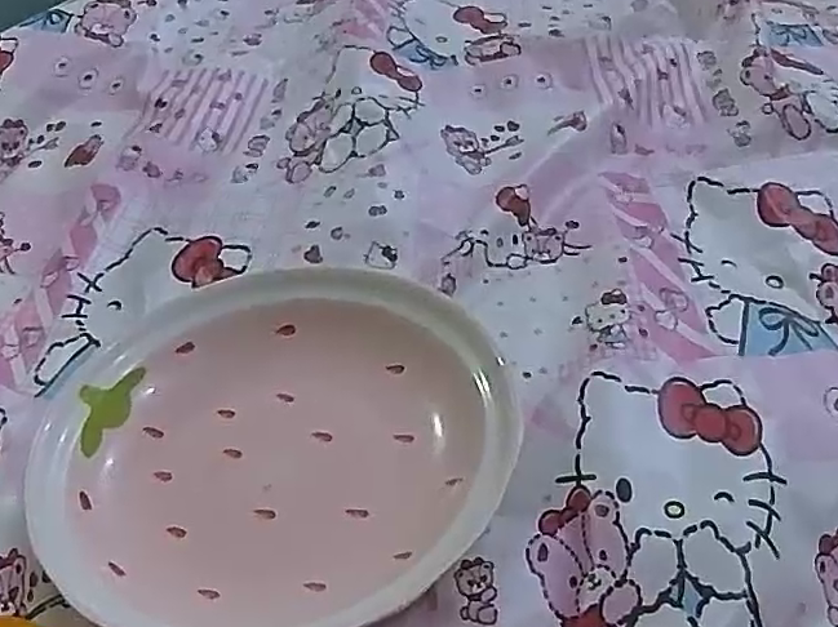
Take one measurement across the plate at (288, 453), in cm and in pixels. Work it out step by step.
Physical size ≈ 19.6 cm
Edge pixels: (37, 555), (506, 367)
Size in pixels = √((506 - 37)² + (555 - 367)²) = 505 px
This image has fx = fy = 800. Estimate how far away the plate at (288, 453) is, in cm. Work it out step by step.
Distance = focal length · physical size / size in pixels = 800 · 19.6 / 505 = 31.0 cm
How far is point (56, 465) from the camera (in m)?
0.310
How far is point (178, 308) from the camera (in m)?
0.366
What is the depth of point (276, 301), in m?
0.372
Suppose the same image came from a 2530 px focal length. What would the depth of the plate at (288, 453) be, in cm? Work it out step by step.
Distance = focal length · physical size / size in pixels = 2530 · 19.6 / 505 = 98.2 cm
